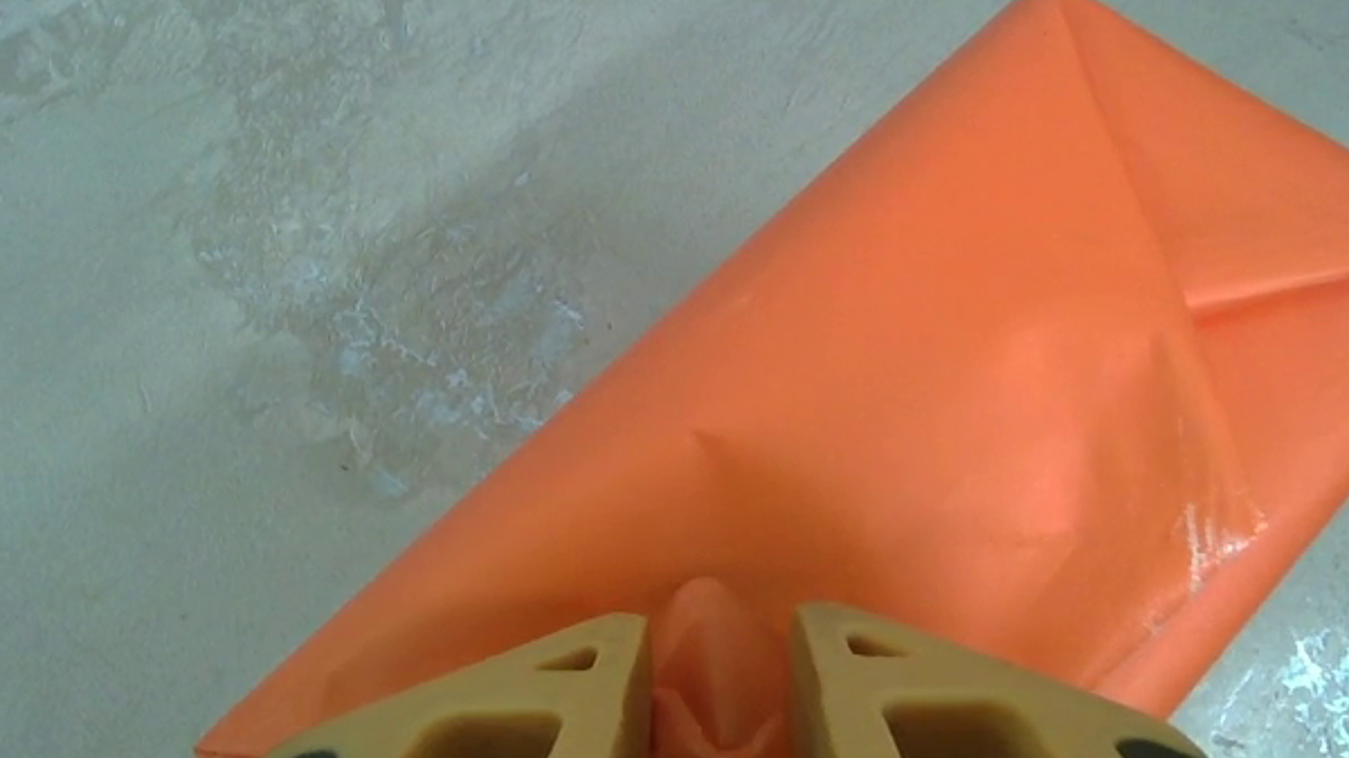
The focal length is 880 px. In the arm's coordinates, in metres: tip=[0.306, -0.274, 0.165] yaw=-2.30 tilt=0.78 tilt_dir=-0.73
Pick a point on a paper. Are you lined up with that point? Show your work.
Paper: at (967, 356)
Going straight down, the gripper lands at: (718, 644)
Gap right in the picture ≈ 0.028 m
Gap up in the picture ≈ 0.030 m
Picture right, in the arm's axes = (cos(yaw), sin(yaw)) = (cos(-2.30), sin(-2.30)) = (-0.666, -0.746)
Picture up, in the arm's axes = (-sin(yaw), cos(yaw)) = (0.746, -0.666)
Move = gap right × picture right + gap up × picture up = 0.028 × (-0.666, -0.746) + 0.030 × (0.746, -0.666) = (0.004, -0.041) m
Target = tip + move = (0.306, -0.274) + (0.004, -0.041) = (0.310, -0.315) m
Length of the move = √(0.004² + (-0.041)²) = 0.041 m
Lined up (within 0.02 m)? 0.041 ≥ 0.02, so no
